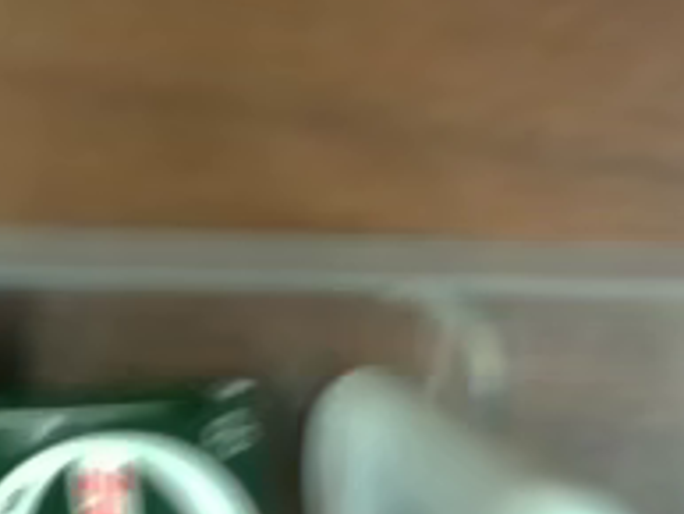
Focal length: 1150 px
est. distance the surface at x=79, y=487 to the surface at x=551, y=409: 10.2 cm.
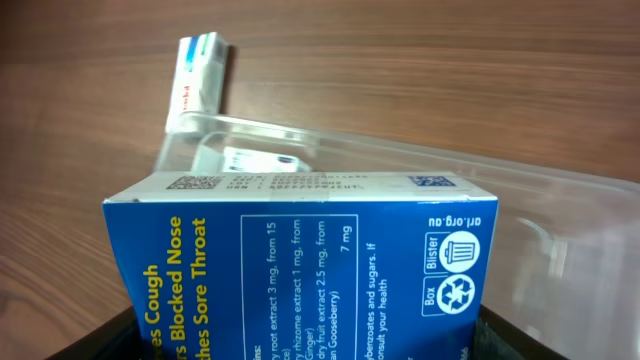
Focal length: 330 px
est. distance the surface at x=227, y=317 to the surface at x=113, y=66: 50.7 cm.
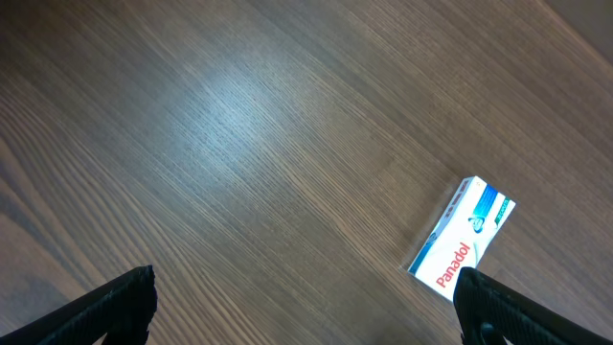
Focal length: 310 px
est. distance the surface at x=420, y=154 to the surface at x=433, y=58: 11.7 cm.
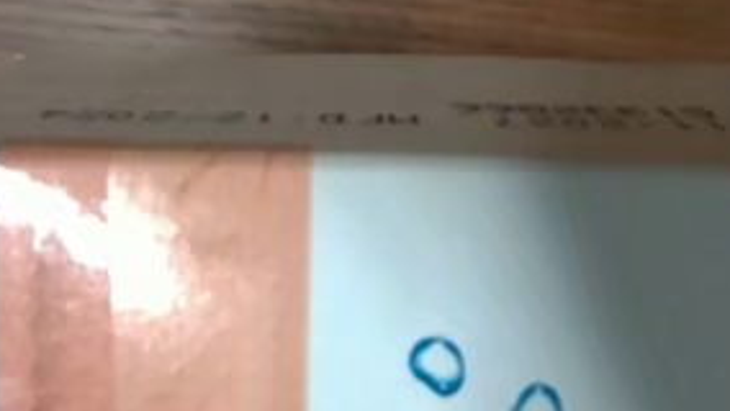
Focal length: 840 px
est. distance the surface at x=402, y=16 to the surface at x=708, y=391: 8.2 cm.
